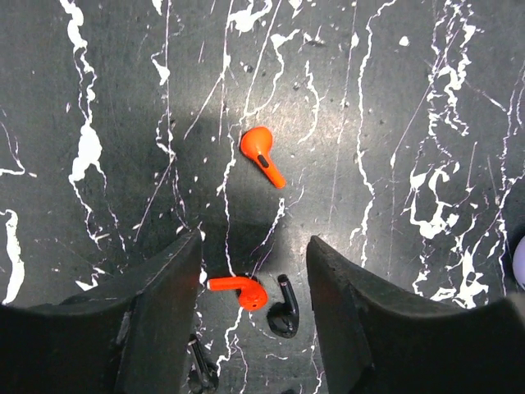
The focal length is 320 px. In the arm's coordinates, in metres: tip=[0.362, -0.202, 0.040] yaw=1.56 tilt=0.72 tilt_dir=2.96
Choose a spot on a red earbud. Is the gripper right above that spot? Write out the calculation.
Red earbud: pixel (254, 297)
Spot straight below the gripper: (247, 227)
Error right in the image ≈ 0.002 m
Error up in the image ≈ -0.037 m
Image right, in the arm's axes = (cos(yaw), sin(yaw)) = (cos(1.56), sin(1.56)) = (0.011, 1.000)
Image up, in the arm's axes = (-sin(yaw), cos(yaw)) = (-1.000, 0.011)
Move = error right * image right + error up * image up = 0.002 * (0.011, 1.000) + (-0.037) * (-1.000, 0.011) = (0.037, 0.002) m
New position = tip + move = (0.362, -0.202) + (0.037, 0.002) = (0.399, -0.200) m
Distance to move = sqrt(0.037^2 + 0.002^2) = 0.037 m
Lined up (within 0.02 m)? 0.037 >= 0.02, so no
